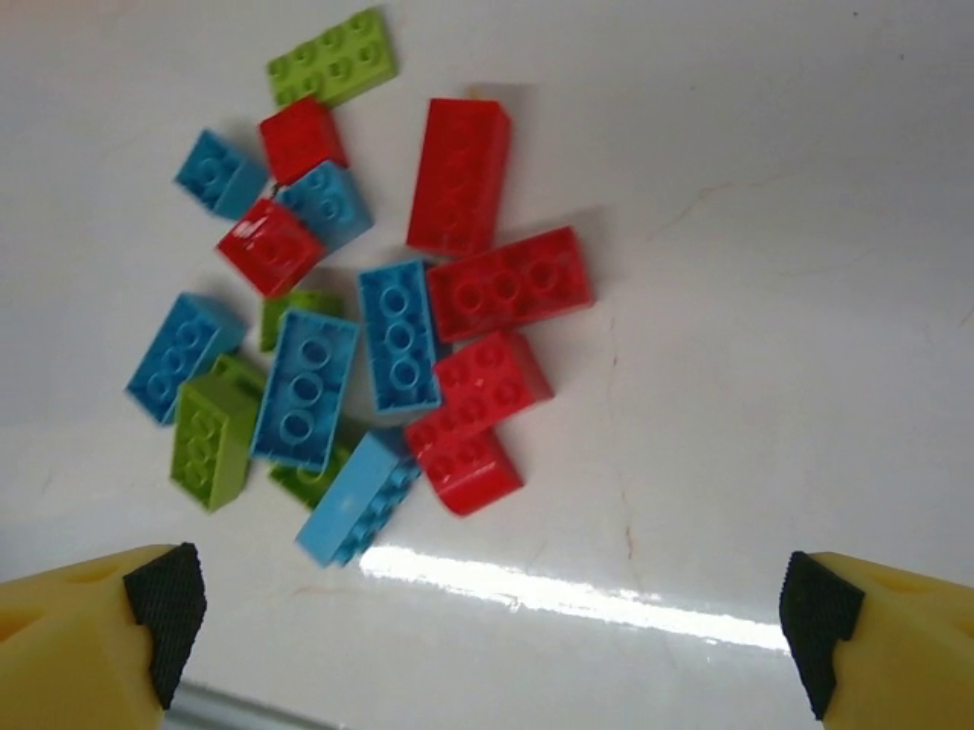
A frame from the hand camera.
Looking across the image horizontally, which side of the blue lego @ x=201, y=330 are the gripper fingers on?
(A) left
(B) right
(B) right
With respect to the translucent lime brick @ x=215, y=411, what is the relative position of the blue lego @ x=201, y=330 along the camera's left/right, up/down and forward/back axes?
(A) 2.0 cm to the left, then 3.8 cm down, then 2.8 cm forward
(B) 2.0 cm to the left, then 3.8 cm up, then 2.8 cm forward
(B) 2.0 cm to the left, then 3.8 cm up, then 2.8 cm forward
